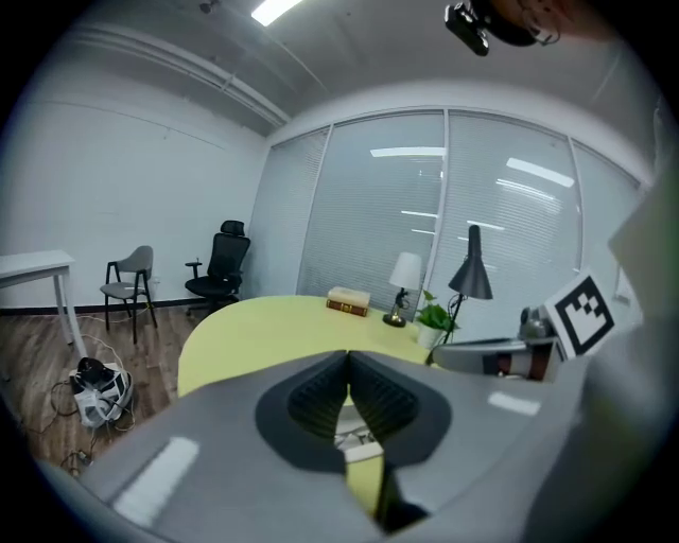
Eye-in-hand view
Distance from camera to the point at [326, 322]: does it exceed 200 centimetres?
no

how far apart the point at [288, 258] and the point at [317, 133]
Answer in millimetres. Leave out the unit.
1469

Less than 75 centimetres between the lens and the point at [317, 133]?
no

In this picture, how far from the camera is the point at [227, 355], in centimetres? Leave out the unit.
32.7

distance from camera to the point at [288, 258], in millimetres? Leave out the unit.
1600

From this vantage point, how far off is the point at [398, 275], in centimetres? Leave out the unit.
78.0

